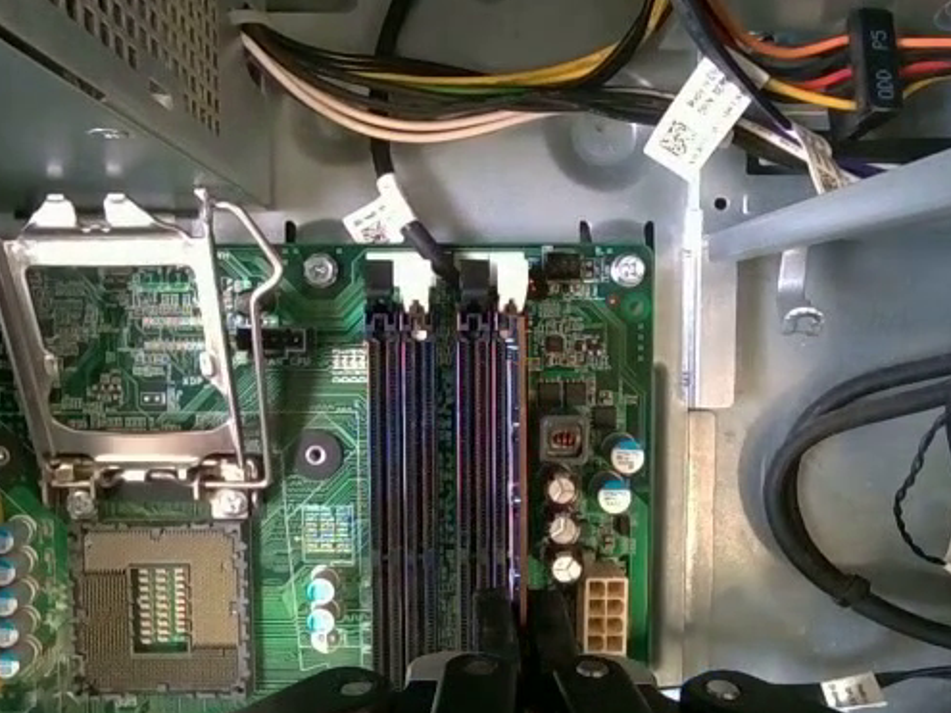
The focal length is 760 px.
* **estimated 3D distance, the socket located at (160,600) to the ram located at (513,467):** 91 mm
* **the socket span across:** 40 mm
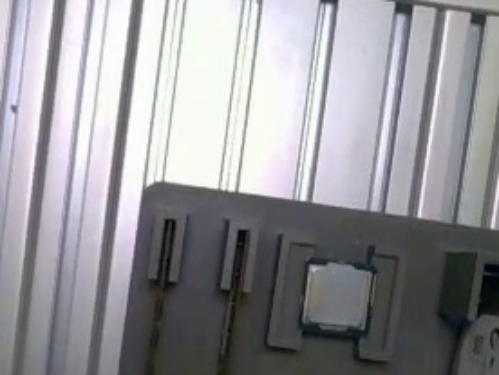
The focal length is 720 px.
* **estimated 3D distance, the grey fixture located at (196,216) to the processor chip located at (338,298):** 83 mm
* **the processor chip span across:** 34 mm
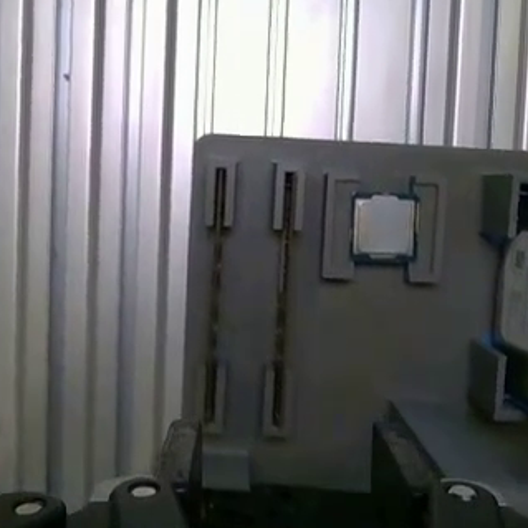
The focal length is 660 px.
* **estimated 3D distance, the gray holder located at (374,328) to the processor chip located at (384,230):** 56 mm
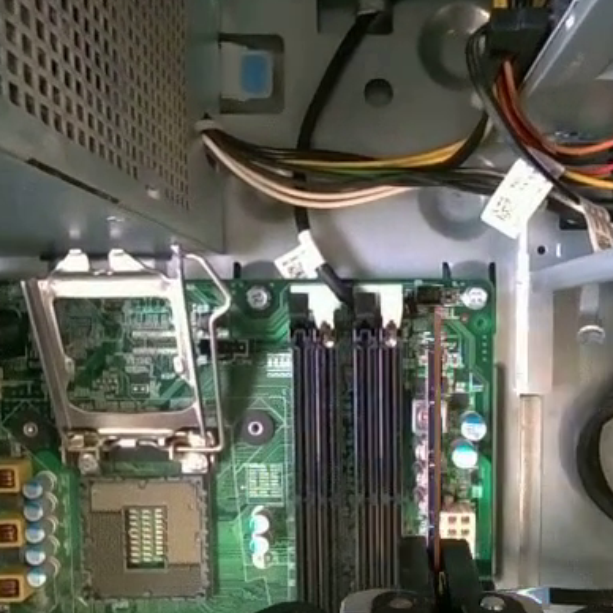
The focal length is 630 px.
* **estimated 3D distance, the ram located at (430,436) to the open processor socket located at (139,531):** 104 mm
